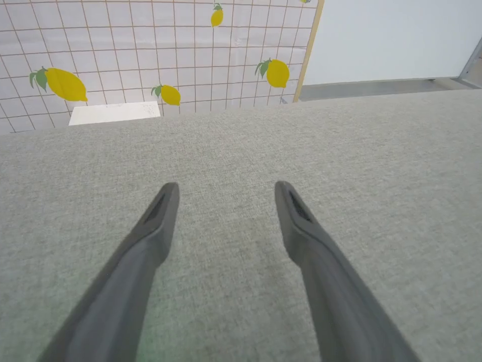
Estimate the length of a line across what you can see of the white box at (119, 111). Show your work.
Physical size ≈ 20.8 cm
Opposite edges: (71, 116), (158, 108)
Size in the image = √((158 - 71)² + (116 - 108)²) = 87 px
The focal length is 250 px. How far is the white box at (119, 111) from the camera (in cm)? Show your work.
Distance = focal length · physical size / size in the image = 250 · 20.8 / 87 = 59.8 cm
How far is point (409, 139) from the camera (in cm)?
20.0
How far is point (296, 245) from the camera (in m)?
0.09
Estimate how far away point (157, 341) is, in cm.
8.3
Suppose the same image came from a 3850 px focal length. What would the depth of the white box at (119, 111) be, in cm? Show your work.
Distance = focal length · physical size / size in the image = 3850 · 20.8 / 87 = 920.5 cm
